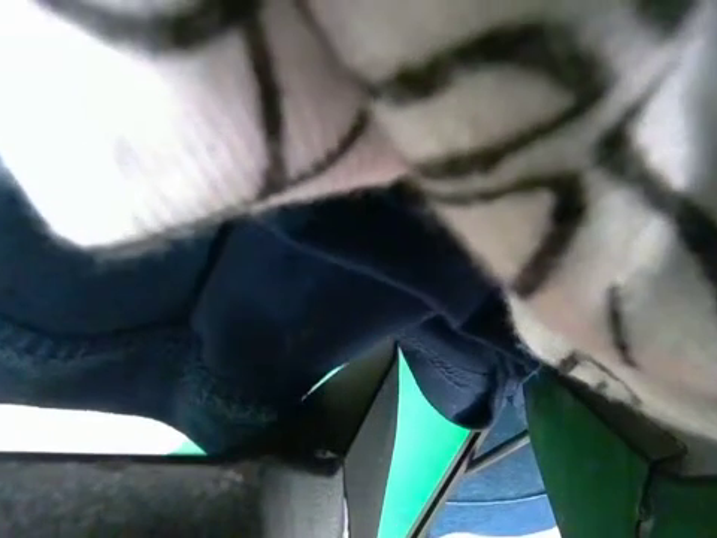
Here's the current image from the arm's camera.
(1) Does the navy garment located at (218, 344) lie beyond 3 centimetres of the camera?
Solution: Yes
